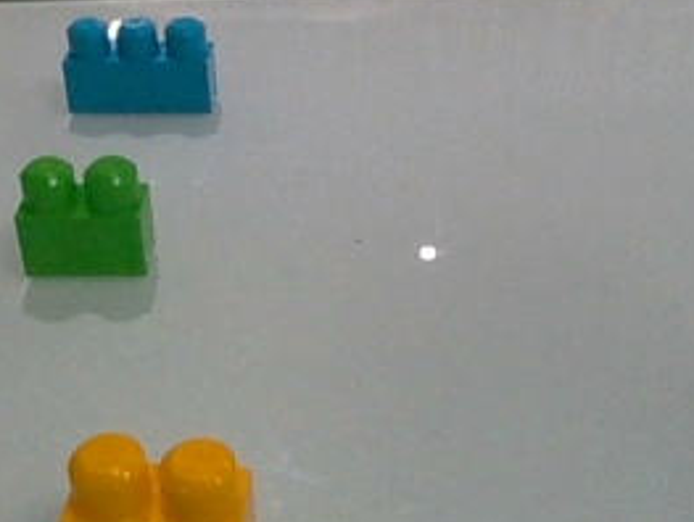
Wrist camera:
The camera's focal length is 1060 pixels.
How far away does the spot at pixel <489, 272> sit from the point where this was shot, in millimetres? 552mm
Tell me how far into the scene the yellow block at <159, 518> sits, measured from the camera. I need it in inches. 14.4in
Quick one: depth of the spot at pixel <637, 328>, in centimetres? 51.5cm
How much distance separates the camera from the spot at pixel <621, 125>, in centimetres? 69.0cm
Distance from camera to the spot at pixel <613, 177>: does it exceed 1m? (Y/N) N
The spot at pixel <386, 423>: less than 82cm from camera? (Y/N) Y
